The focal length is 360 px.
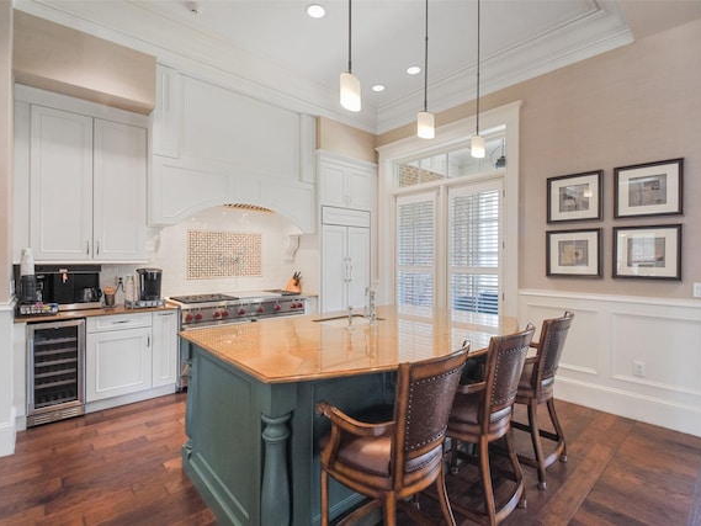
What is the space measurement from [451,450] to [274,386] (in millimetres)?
1445

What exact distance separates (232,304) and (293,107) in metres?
2.46

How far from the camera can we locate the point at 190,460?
2.25m

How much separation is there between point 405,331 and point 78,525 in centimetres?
199

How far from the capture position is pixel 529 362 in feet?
7.66

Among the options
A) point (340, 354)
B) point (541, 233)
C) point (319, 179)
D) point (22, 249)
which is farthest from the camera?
point (319, 179)

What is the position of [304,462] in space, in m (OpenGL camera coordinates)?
(-0.20, -0.90, -1.64)

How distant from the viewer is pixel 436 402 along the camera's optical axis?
1.40 m

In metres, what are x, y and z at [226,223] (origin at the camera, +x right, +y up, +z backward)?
(-1.54, 0.49, -4.53)

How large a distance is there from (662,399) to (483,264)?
1943 millimetres

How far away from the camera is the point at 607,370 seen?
3.28 metres

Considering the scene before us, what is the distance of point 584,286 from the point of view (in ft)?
11.2

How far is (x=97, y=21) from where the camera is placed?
309cm

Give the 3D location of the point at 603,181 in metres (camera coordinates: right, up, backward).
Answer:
(2.27, 0.73, -3.28)

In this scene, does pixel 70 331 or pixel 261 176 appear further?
pixel 261 176

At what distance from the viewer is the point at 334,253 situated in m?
4.86

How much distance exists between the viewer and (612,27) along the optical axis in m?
3.19

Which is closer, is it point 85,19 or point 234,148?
point 85,19

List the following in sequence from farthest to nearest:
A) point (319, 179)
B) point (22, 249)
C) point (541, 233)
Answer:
1. point (319, 179)
2. point (541, 233)
3. point (22, 249)

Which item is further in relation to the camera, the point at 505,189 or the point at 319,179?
the point at 319,179

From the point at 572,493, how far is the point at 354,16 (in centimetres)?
388

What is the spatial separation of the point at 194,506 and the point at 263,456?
773mm

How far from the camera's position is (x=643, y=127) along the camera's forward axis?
10.1 ft
